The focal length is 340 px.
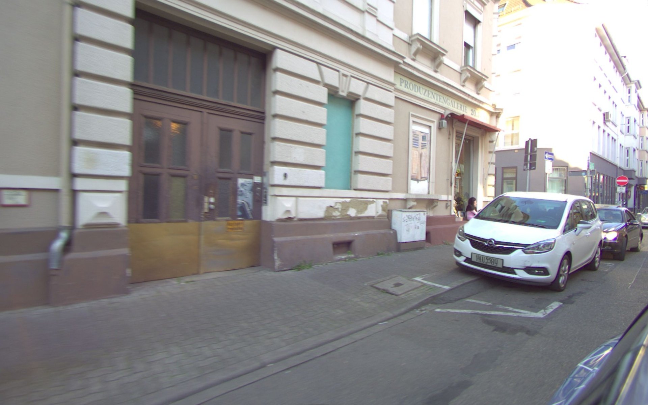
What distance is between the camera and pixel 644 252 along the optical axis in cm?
979

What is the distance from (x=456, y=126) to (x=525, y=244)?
20.7ft

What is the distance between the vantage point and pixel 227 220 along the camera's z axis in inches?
231

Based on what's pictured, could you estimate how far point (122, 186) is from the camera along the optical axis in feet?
14.7

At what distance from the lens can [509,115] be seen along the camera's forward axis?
81.8ft

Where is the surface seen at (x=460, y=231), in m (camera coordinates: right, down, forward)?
(2.73, 0.62, 6.52)

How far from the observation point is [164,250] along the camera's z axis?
517 cm

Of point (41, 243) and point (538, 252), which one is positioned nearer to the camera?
point (41, 243)

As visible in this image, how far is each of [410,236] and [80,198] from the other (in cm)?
694

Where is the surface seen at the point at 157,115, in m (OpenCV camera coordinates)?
(-2.45, -1.21, 5.04)

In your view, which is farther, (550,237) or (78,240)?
(550,237)

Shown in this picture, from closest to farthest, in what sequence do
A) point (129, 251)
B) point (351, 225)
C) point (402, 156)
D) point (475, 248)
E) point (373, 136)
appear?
1. point (129, 251)
2. point (475, 248)
3. point (351, 225)
4. point (373, 136)
5. point (402, 156)

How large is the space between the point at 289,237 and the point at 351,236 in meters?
1.67

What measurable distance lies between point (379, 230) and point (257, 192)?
3225 millimetres

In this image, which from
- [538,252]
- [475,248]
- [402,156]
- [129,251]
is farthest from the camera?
[402,156]

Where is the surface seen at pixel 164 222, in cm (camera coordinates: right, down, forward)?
(-239, 36, 519)

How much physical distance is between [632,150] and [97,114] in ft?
162

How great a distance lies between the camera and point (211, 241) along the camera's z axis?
567 cm

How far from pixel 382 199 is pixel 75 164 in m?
6.08

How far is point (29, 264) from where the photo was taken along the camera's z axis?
387 cm

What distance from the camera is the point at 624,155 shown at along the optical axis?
35.0m

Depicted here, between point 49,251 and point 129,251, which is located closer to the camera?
point 49,251

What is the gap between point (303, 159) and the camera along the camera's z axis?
6.50m
